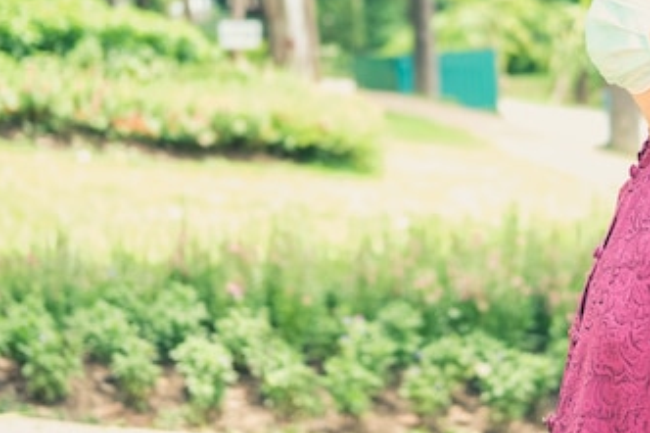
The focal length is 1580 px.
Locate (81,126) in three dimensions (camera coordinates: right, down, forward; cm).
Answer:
(-209, -78, 1369)

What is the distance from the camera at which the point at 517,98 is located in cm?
3997

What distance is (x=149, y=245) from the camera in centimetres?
975

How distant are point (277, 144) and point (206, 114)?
86 cm

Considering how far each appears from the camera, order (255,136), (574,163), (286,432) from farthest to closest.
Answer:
(574,163), (255,136), (286,432)

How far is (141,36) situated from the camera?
51.5ft

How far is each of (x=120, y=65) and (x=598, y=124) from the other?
49.8 feet

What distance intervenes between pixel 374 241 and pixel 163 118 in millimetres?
3646

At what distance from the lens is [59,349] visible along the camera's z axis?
752 centimetres

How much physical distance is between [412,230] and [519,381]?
171 centimetres

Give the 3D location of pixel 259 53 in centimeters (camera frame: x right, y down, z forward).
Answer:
(-150, -371, 3607)

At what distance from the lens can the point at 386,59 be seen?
3527 centimetres

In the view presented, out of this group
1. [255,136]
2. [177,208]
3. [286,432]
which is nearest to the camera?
[286,432]

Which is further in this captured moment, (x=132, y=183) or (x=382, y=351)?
(x=132, y=183)

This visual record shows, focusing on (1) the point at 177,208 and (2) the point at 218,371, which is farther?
(1) the point at 177,208

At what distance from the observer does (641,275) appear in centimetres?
264

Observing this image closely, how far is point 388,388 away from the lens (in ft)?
25.6

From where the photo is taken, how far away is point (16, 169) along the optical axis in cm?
1200

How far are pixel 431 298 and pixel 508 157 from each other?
1101cm

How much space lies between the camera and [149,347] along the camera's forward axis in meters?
7.49

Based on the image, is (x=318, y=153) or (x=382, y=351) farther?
(x=318, y=153)

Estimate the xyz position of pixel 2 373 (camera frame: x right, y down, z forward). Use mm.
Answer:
(-1519, 738, 7611)

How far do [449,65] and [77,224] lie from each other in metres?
24.0
